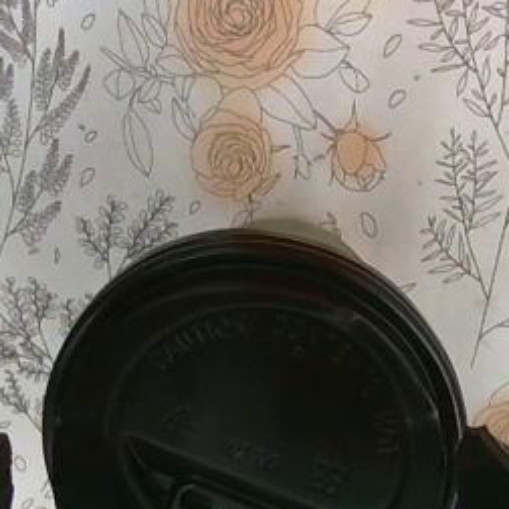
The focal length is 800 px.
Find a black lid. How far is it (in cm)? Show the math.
Location: (255, 421)
Opposite edges: (45, 419), (453, 458)
Size in pixels = √((453 - 45)² + (458 - 419)²) = 410 px
True size ≈ 7.9 cm
Distance = focal length · true size / size in pixels = 800 · 7.9 / 410 = 15.4 cm
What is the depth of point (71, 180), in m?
0.262
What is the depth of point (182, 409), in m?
0.150
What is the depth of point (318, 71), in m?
0.243
